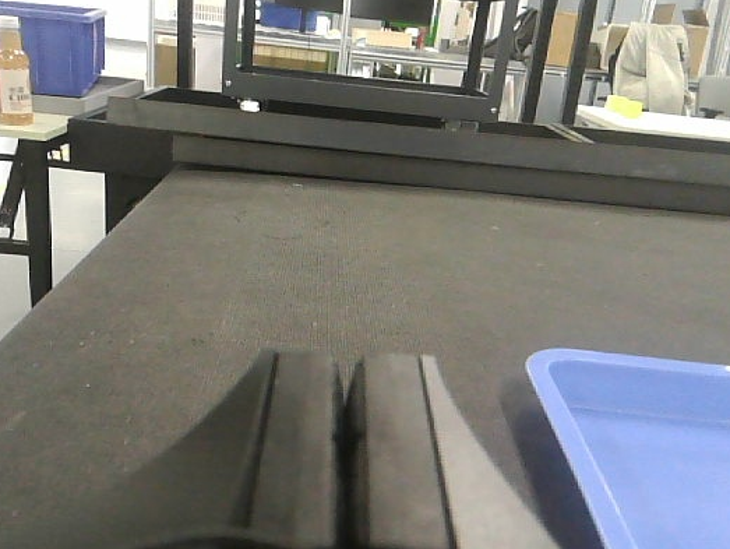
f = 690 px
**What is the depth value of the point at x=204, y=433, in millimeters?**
88

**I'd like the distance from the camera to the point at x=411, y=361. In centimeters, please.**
11.1

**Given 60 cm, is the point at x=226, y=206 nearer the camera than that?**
no

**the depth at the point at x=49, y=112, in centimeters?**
128.4

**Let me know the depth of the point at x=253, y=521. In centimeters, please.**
7.2

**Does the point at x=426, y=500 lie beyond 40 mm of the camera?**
yes

